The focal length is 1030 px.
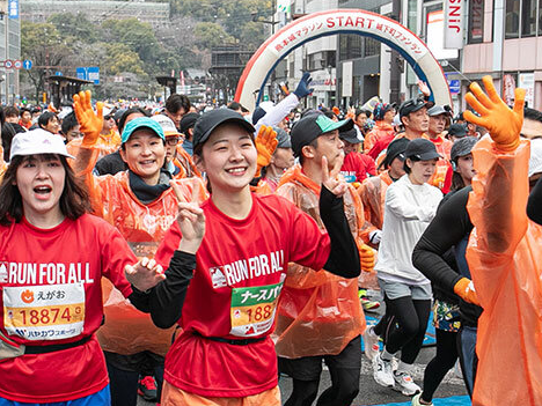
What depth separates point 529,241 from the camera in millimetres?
3945

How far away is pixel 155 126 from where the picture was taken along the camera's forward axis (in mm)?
5514

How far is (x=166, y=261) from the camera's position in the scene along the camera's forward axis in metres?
3.97

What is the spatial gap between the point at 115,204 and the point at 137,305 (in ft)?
5.78

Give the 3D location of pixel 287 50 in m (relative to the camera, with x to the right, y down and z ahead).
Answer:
(0.28, -2.61, 17.58)

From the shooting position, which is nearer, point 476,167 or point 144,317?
point 476,167

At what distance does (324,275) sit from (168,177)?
109 centimetres

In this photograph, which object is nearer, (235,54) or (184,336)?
(184,336)

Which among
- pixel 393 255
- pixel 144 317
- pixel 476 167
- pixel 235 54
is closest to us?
pixel 476 167

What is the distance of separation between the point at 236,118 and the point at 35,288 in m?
1.01

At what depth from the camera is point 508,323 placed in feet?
12.9

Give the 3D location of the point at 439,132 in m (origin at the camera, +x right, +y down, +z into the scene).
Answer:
(1.96, -0.83, 12.19)

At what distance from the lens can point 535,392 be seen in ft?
12.8

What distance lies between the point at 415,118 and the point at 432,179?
2065 mm

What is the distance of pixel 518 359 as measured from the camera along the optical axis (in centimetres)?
392

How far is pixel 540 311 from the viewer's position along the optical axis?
389cm

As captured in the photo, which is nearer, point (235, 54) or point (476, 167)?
point (476, 167)

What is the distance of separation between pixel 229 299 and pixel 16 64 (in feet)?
211

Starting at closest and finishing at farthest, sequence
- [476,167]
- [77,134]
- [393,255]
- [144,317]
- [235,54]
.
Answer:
[476,167], [144,317], [393,255], [77,134], [235,54]

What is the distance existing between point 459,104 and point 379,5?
20.2 m

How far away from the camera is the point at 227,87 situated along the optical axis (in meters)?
64.7

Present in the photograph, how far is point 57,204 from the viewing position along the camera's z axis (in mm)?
3949

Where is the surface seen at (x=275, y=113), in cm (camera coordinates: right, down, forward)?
(2, -42, 486)
